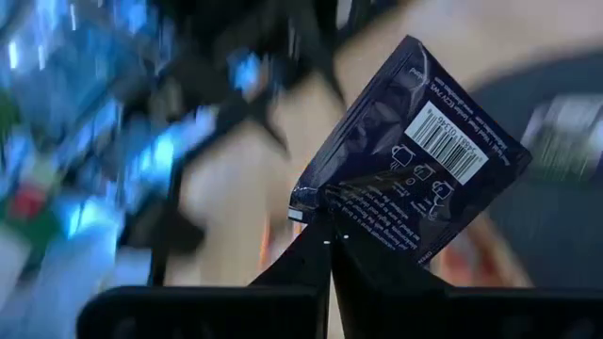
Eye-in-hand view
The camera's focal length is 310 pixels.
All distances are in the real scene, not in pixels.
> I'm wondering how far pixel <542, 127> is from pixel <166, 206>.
0.471 meters
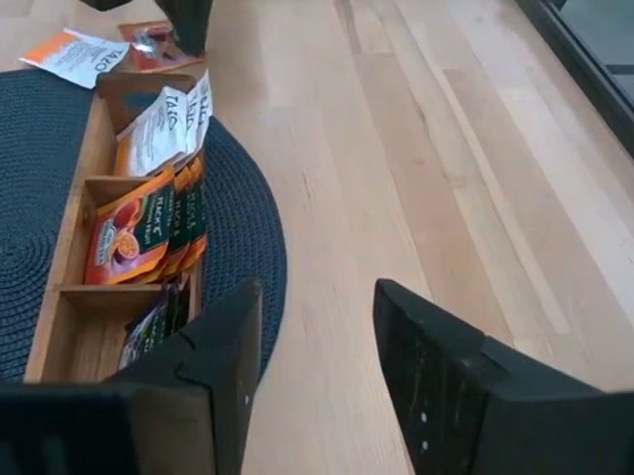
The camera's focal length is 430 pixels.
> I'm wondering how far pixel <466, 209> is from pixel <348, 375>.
0.176 meters
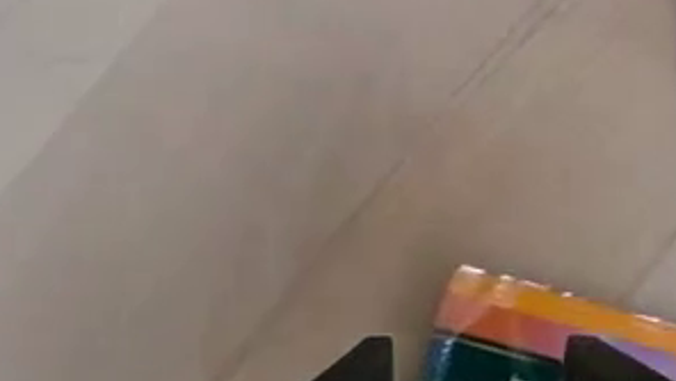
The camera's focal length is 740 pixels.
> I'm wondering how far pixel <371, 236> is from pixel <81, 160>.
0.047 meters
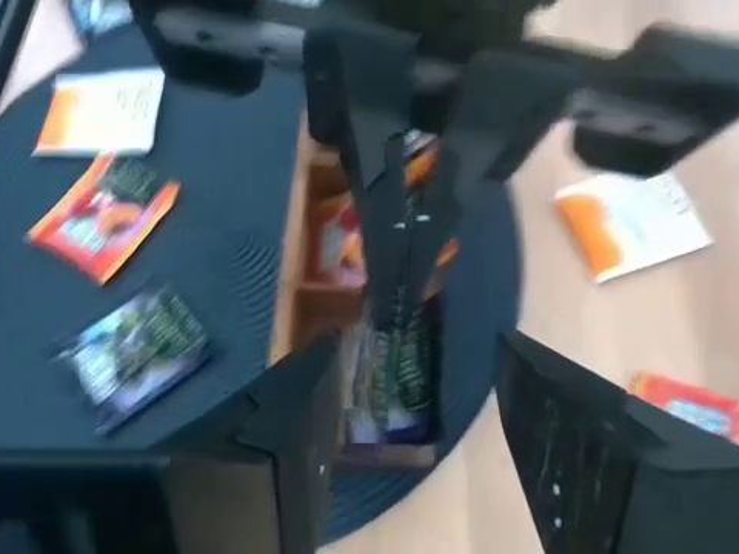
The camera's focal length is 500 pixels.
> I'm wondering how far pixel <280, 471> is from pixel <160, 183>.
0.310 meters
